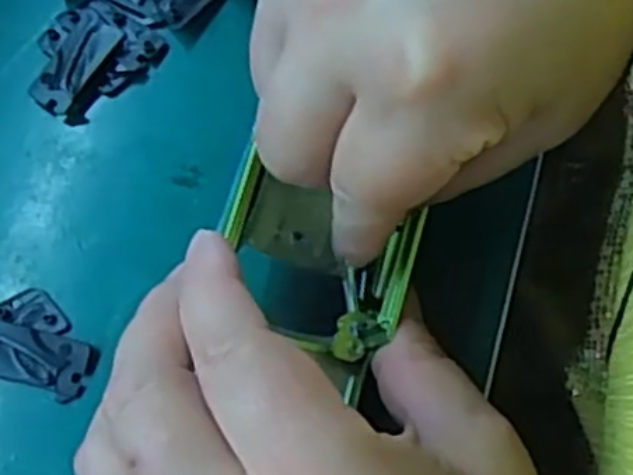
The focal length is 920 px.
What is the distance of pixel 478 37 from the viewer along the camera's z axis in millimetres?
185

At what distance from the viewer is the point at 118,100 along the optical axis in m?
0.311

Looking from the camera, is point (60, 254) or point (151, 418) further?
point (60, 254)

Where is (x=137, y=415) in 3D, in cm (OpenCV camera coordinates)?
(-3.9, 3.9, 20.4)

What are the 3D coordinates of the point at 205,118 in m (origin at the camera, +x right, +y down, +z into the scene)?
(-0.037, -0.039, 0.305)

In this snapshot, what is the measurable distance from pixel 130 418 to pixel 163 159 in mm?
118

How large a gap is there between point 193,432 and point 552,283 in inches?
6.72

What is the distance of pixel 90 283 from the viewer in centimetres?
29.2

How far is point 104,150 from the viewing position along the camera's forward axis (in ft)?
0.999

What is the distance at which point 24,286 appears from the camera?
0.290 metres

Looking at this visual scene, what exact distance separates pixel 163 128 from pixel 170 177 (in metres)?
0.018

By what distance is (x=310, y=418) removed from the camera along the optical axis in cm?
19.6

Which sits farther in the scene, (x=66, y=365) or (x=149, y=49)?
(x=149, y=49)

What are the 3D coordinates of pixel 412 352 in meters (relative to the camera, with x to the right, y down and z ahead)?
(0.026, 0.031, 0.248)

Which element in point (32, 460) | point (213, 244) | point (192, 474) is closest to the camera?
point (192, 474)

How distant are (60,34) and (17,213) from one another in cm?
6.3

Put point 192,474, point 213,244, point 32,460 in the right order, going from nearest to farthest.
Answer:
point 192,474
point 213,244
point 32,460

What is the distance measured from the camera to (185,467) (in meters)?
0.200

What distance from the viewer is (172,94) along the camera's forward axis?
30.9cm

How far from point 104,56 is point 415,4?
0.148 m

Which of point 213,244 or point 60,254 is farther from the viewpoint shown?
point 60,254

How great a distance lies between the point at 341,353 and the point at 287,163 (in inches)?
2.66

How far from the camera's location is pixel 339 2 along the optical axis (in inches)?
7.67
